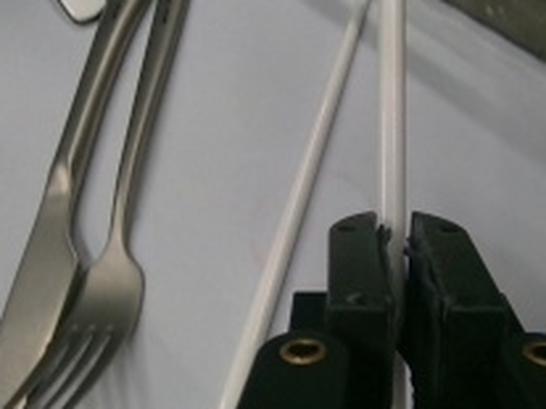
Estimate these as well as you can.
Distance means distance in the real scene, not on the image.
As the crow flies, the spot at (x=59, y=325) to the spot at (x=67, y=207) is 4.0cm.
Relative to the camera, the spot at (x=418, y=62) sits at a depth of 19.0cm.
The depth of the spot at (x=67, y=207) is 19.8cm.
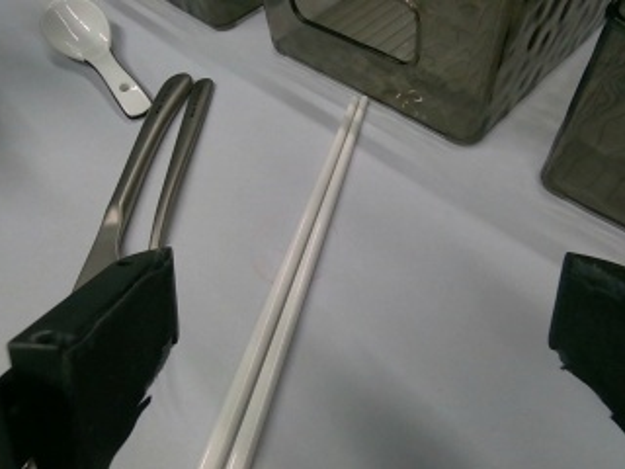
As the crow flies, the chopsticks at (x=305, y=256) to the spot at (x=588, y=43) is 20.5cm.
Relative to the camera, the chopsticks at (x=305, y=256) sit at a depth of 17.6cm.
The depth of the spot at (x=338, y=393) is 14.6cm.
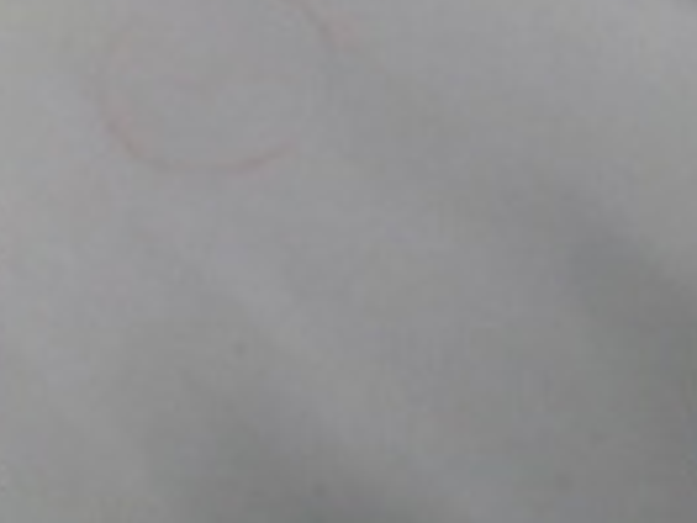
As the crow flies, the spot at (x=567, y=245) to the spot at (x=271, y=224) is 4.2cm.
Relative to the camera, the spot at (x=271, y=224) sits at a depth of 17.0cm.
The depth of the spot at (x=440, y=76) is 18.0cm.
